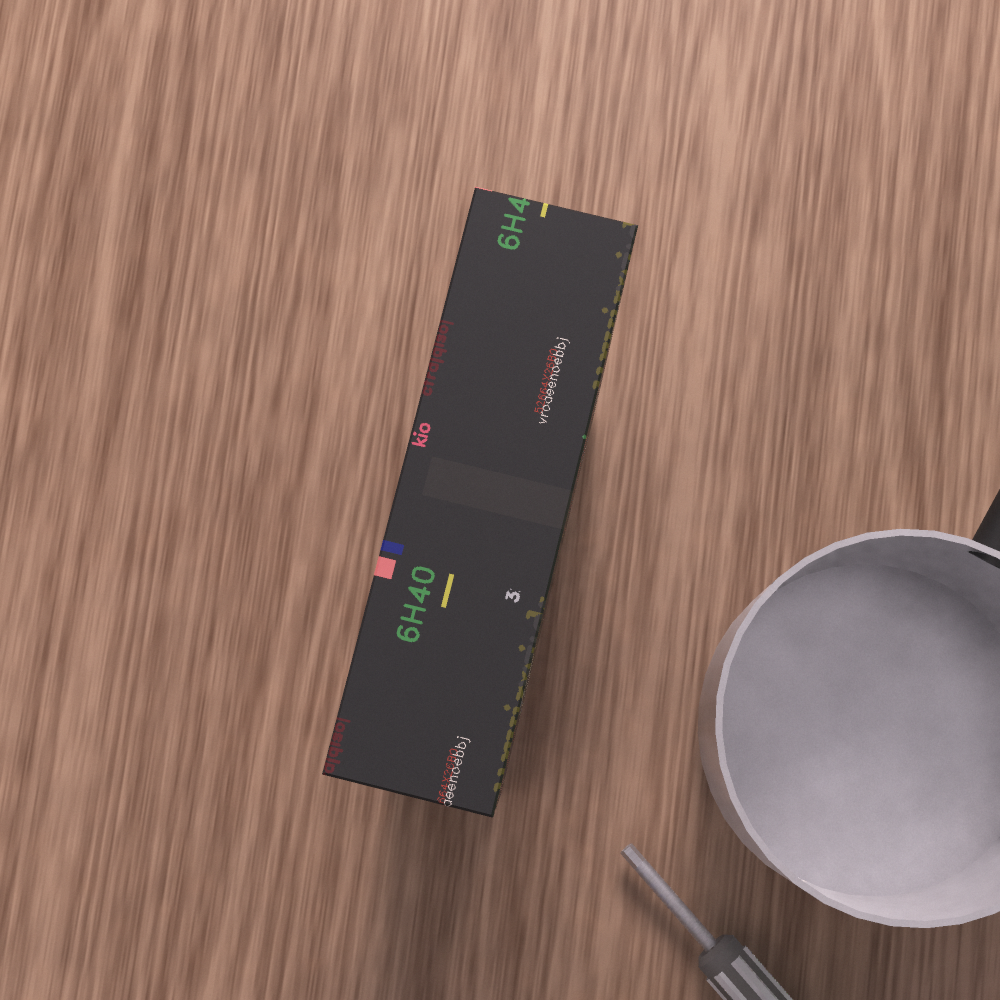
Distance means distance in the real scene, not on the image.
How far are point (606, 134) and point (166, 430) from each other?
0.883ft

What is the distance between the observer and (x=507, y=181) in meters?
0.865

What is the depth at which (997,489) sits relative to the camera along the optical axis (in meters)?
0.840

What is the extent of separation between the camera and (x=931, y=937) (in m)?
0.808

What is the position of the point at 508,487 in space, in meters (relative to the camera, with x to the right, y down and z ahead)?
(0.003, -0.004, 0.534)

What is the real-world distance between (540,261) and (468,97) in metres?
0.353

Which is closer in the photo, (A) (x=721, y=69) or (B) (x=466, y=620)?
(B) (x=466, y=620)

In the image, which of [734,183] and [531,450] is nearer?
[531,450]

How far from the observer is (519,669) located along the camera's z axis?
1.724ft

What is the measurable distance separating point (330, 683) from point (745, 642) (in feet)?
0.666

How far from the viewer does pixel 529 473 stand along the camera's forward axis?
1.754 feet

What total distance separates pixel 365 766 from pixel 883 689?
0.376 metres

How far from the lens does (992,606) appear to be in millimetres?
807

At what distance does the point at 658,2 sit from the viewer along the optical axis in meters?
0.879

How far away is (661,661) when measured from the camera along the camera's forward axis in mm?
829

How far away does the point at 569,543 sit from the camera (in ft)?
2.748

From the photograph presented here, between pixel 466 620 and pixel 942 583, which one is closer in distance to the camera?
pixel 466 620

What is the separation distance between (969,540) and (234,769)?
361 mm

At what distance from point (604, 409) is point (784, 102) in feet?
0.608

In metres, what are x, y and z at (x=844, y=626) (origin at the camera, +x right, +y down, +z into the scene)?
(0.168, 0.062, 0.826)

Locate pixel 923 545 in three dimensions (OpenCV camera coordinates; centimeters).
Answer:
(19.0, 2.0, 76.3)
